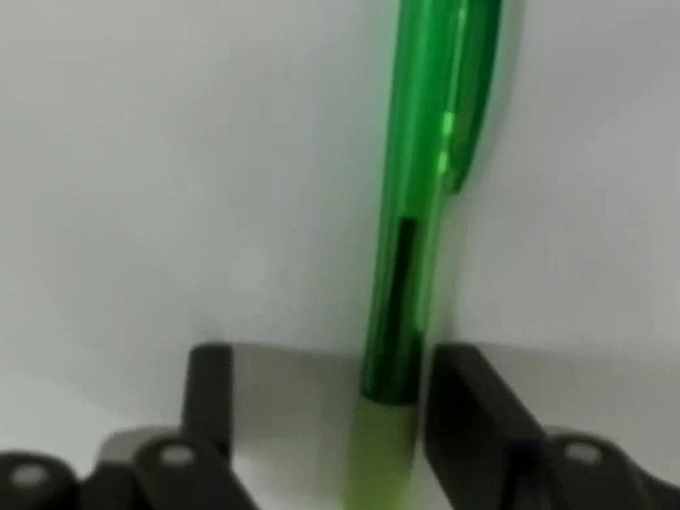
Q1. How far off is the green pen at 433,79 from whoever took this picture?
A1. 15.0cm.

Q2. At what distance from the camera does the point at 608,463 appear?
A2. 13.2cm.

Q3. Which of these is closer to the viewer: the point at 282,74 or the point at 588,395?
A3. The point at 282,74.

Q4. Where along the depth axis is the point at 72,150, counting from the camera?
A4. 14.9cm.

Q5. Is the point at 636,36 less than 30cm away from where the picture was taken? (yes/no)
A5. Yes.

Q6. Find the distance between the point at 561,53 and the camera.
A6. 16.1cm.

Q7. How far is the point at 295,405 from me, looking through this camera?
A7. 17.1cm.

